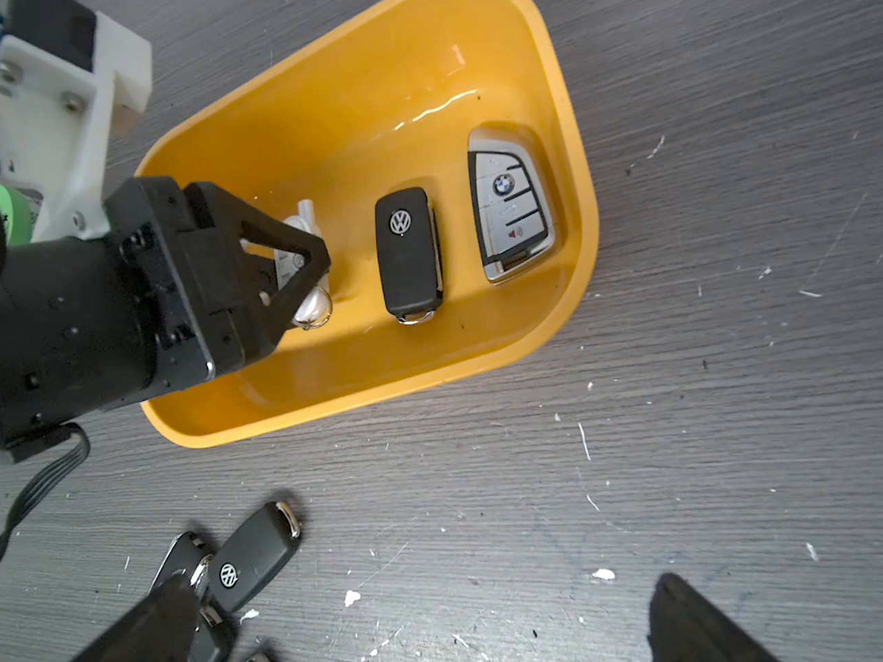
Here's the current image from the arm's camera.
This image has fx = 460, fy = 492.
**Question:** From which side should air be blown at the black badged key at (261, 544) to move it away from the photo's middle, right or left? Return JSON.
**Answer:** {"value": "right"}

**Question:** Tracing a straight line with your finger from the black flip key at (403, 214) toward the black badged key at (261, 544), do you move right or left? Return JSON.
**Answer:** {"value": "left"}

**Question:** Suppose the image is mirrored top-to-bottom; is the black flip key at (403, 214) then positioned higher in it than the black badged key at (261, 544)? Return JSON.
**Answer:** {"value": "no"}

**Question:** Which of the black badged key at (261, 544) or the black flip key at (403, 214) has the larger y coordinate if y increases upward in the image? Return JSON.
**Answer:** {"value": "the black flip key"}

